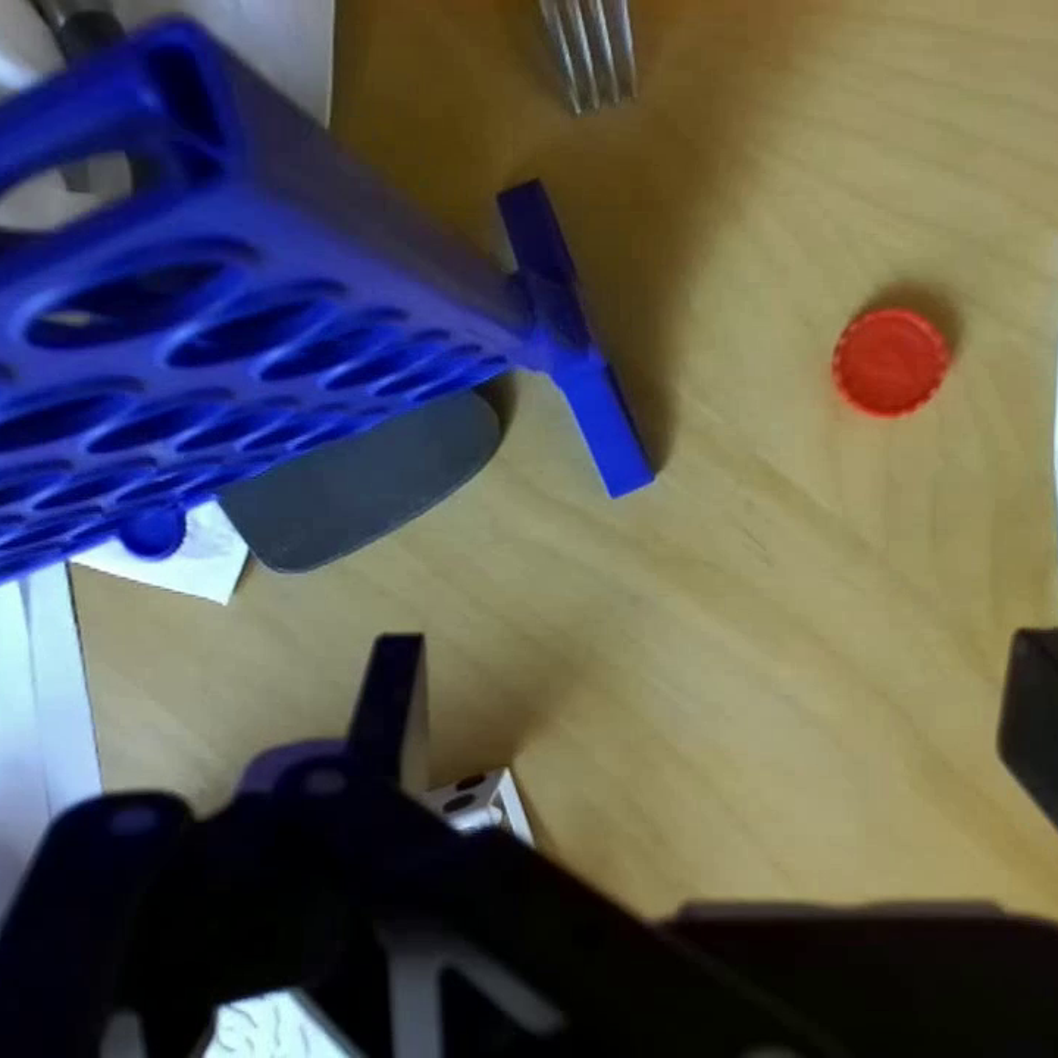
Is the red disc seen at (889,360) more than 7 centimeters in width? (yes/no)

no

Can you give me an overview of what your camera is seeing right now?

I'm looking at a light wooden surface with a blue frame full of round holes standing on the left and a small red disc on the right. The tines of a fork show at the top, and a dark grey, rounded flat piece lies beneath the blue frame. Dark, blurry parts that look like my gripper cover much of the bottom of the view.

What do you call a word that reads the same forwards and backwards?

A palindrome

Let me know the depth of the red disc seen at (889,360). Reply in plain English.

The depth is 32.0 centimeters.

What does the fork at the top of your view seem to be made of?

Shiny metal, probably steel

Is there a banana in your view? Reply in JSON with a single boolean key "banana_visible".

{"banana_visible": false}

